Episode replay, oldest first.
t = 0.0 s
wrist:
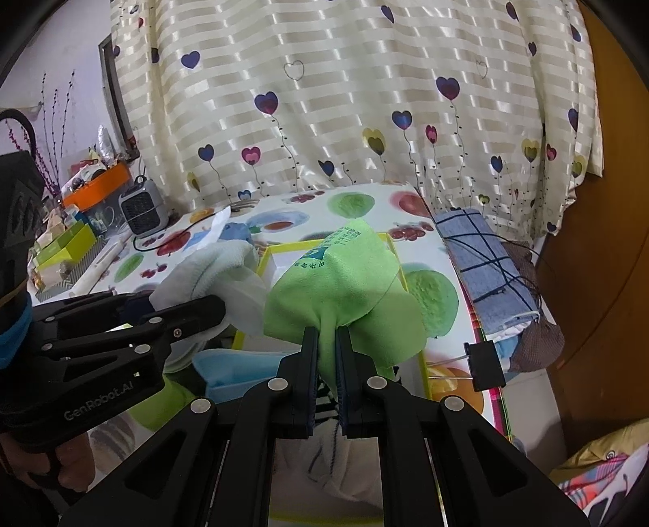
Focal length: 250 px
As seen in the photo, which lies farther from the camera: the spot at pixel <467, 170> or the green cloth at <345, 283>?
the spot at pixel <467, 170>
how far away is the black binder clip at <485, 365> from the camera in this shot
17cm
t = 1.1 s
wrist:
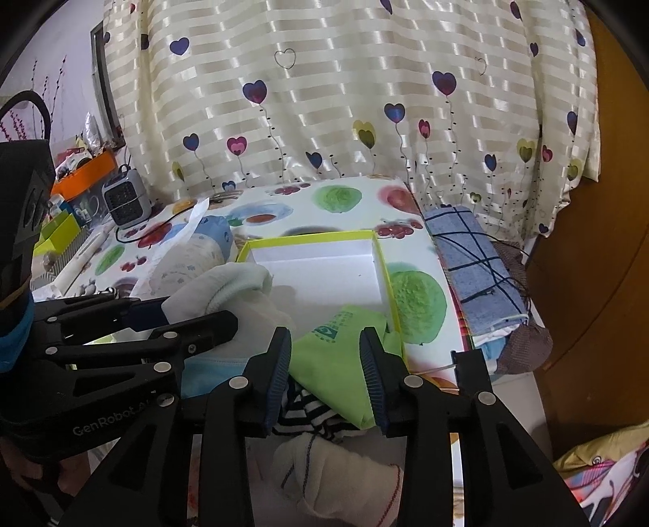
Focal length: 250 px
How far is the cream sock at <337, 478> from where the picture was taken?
10cm
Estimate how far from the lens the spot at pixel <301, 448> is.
11cm
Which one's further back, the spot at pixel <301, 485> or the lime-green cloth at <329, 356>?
the lime-green cloth at <329, 356>
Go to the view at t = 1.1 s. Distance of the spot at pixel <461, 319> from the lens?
21cm
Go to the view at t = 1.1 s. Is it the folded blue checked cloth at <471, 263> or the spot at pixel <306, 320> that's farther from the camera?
the folded blue checked cloth at <471, 263>
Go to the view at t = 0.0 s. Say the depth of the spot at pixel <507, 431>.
12cm
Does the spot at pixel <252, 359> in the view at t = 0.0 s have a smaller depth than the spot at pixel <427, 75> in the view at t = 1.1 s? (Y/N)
Y
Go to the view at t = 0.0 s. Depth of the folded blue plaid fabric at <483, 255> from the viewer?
51cm
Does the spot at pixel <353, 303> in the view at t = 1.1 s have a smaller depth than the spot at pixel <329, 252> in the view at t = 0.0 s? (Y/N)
N
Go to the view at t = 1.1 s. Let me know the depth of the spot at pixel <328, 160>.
57cm
